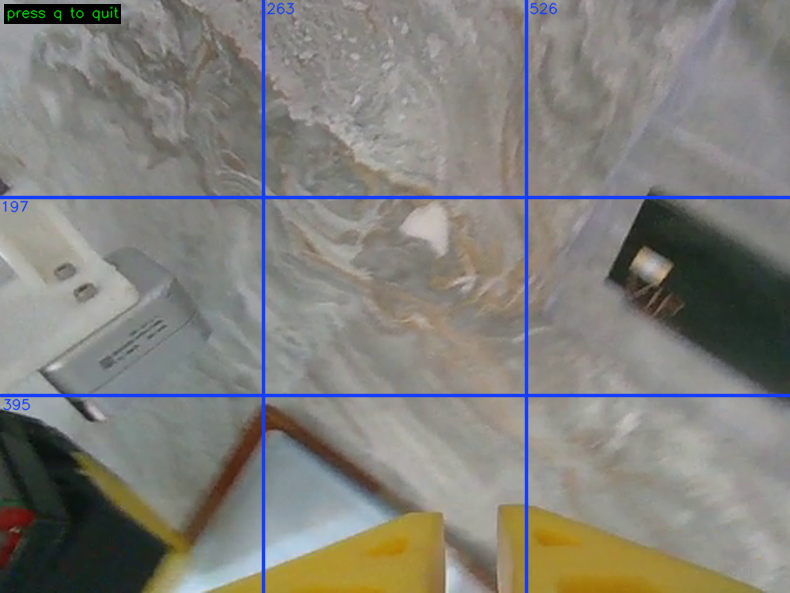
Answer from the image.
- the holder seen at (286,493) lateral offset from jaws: 70 millimeters to the left
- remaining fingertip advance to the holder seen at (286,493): 129 millimeters
